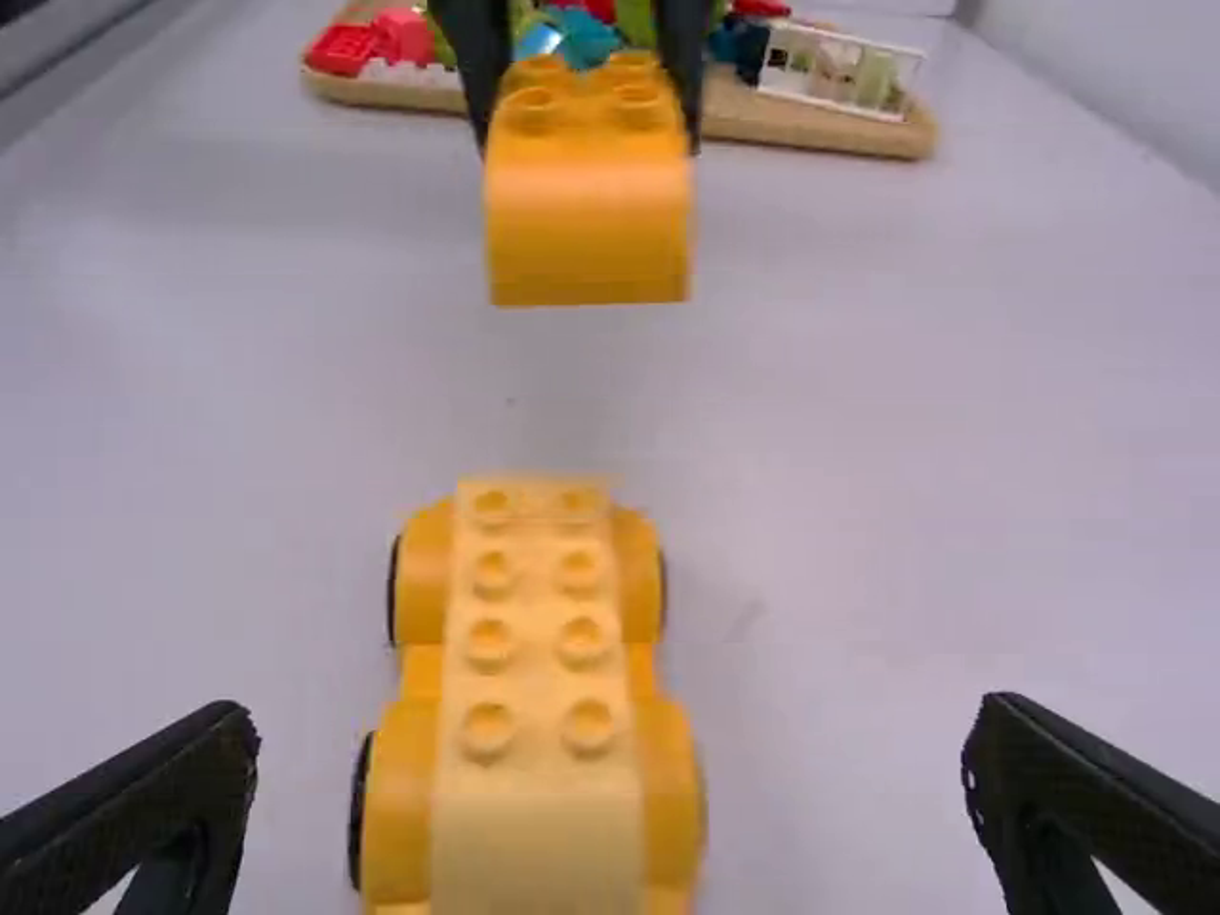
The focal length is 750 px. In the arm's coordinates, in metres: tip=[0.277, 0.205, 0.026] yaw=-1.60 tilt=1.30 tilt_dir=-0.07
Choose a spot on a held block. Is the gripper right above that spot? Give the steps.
Held block: at (588, 201)
Where the gripper would land: (595, 825)
Offset right in the image: about -0.010 m
Offset up in the image: about 0.068 m
Image right, in the arm's axes = (cos(yaw), sin(yaw)) = (cos(-1.60), sin(-1.60)) = (-0.029, -1.000)
Image up, in the arm's axes = (-sin(yaw), cos(yaw)) = (1.000, -0.029)
Move = offset right * image right + offset up * image up = -0.010 * (-0.029, -1.000) + 0.068 * (1.000, -0.029) = (0.068, 0.008) m
Goal = tip + move = (0.277, 0.205) + (0.068, 0.008) = (0.345, 0.213) m
Length of the move = sqrt(0.068^2 + 0.008^2) = 0.068 m
Lined up (within 0.02 m)? 0.068 >= 0.02, so no
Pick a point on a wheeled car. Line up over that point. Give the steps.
Wheeled car: at (540, 649)
Where the gripper would land: (595, 825)
Offset right in the image: about -0.011 m
Offset up in the image: about 0.029 m
Image right, in the arm's axes = (cos(yaw), sin(yaw)) = (cos(-1.60), sin(-1.60)) = (-0.029, -1.000)
Image up, in the arm's axes = (-sin(yaw), cos(yaw)) = (1.000, -0.029)
Move = offset right * image right + offset up * image up = -0.011 * (-0.029, -1.000) + 0.029 * (1.000, -0.029) = (0.029, 0.010) m
Goal = tip + move = (0.277, 0.205) + (0.029, 0.010) = (0.306, 0.215) m
Length of the move = sqrt(0.029^2 + 0.010^2) = 0.031 m
Lined up already (within 0.02 m)? 0.031 >= 0.02, so no
